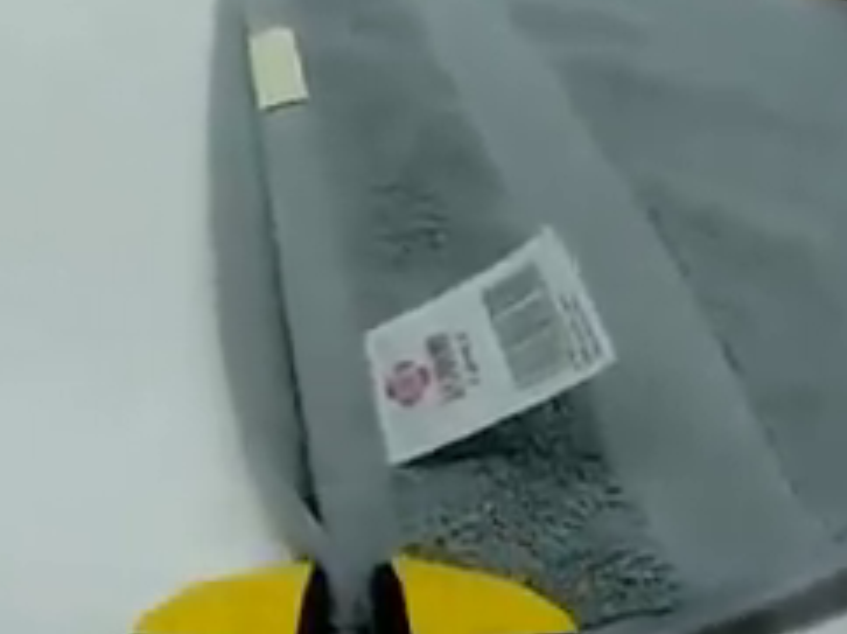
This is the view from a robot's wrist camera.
<question>If this photo were rotated a quarter turn clockwise, would the white care label at x=502, y=341 end up below or above the small label at x=278, y=75?</question>
<answer>Below.</answer>
<question>Which would a lidar pulse from the camera bounce back from sooner: the small label at x=278, y=75 or the white care label at x=502, y=341?</question>
<answer>The white care label.</answer>
<question>Measured horizontally, which is nearer the right border of the photo: the small label at x=278, y=75 or the white care label at x=502, y=341?</question>
<answer>The white care label.</answer>
<question>Ranking the objects by how close they appear to the image's bottom edge, closest first, does the small label at x=278, y=75 rank above the white care label at x=502, y=341?</question>
<answer>No.</answer>
